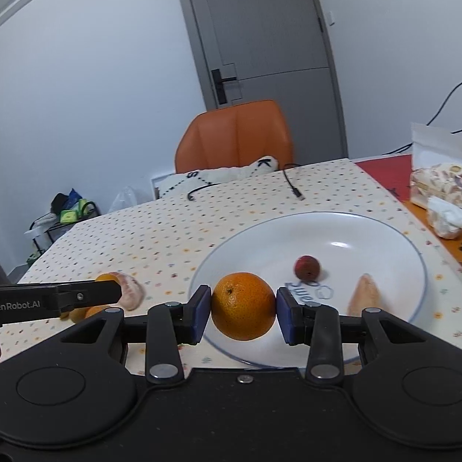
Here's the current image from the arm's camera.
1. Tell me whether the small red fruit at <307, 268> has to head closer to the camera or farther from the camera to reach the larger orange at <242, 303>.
closer
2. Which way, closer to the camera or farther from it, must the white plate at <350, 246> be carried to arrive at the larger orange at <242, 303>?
closer
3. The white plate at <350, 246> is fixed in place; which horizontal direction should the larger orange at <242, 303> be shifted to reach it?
right
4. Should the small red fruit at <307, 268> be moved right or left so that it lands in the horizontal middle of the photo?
left
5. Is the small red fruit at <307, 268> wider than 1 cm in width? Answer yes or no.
Yes.
